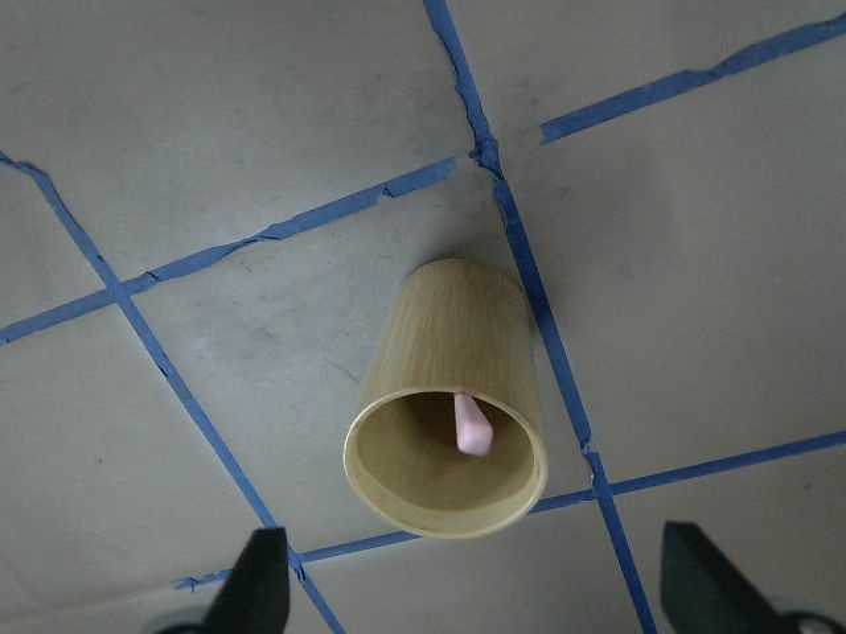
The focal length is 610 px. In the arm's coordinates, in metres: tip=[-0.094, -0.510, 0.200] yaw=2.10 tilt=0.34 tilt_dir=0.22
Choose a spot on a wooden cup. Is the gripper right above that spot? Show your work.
Wooden cup: pixel (448, 349)
Spot straight below the gripper: (481, 367)
Offset right in the image: about -0.015 m
Offset up in the image: about 0.003 m
Image right, in the arm's axes = (cos(yaw), sin(yaw)) = (cos(2.10), sin(2.10)) = (-0.505, 0.863)
Image up, in the arm's axes = (-sin(yaw), cos(yaw)) = (-0.863, -0.505)
Move = offset right * image right + offset up * image up = -0.015 * (-0.505, 0.863) + 0.003 * (-0.863, -0.505) = (0.005, -0.014) m
Target = tip + move = (-0.094, -0.510) + (0.005, -0.014) = (-0.089, -0.524) m
Distance to move = sqrt(0.005^2 + (-0.014)^2) = 0.015 m
Lined up (within 0.02 m)? 0.015 < 0.02, so yes
